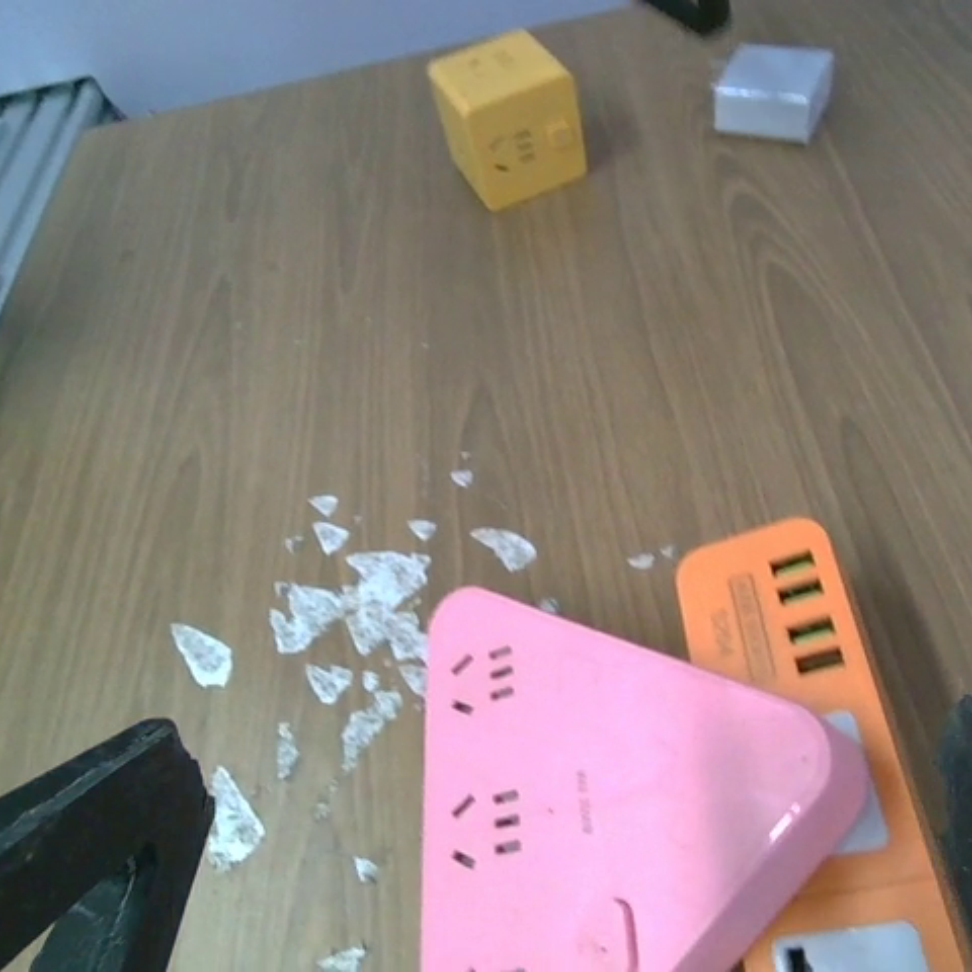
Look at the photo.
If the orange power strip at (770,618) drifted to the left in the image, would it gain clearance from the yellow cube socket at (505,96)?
no
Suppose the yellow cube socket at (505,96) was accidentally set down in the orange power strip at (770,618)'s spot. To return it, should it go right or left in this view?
left
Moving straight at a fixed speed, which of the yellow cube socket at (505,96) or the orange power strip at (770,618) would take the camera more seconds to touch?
the yellow cube socket
